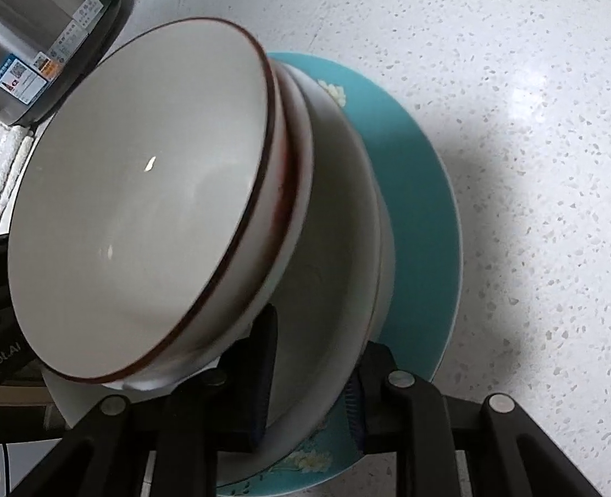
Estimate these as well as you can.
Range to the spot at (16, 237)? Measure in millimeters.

~101 mm

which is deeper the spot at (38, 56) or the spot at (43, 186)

The spot at (38, 56)

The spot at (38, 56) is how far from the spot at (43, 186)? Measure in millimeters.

~275 mm

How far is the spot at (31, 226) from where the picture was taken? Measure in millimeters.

~106 mm

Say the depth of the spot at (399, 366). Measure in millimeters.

~99 mm

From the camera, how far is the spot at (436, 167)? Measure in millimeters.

~108 mm

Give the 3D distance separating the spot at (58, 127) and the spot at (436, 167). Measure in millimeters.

~152 mm

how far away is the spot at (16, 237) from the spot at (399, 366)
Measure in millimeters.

~155 mm

